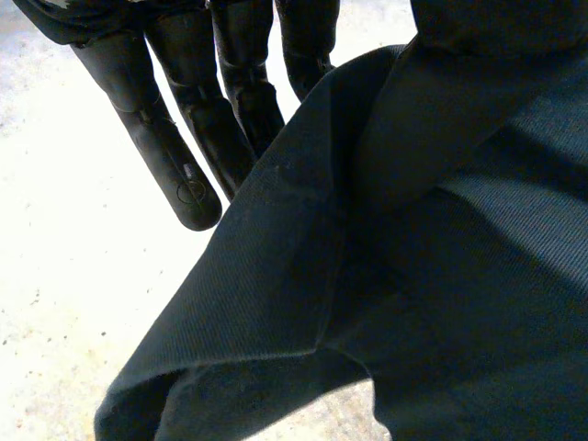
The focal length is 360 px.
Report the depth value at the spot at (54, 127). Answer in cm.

82.1 centimetres

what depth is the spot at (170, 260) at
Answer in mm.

719 millimetres

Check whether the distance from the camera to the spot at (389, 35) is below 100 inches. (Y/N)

Y

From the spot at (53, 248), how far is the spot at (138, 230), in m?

0.157 metres

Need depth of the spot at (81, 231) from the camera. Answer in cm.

71.9 centimetres

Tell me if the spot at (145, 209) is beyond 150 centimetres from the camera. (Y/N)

N

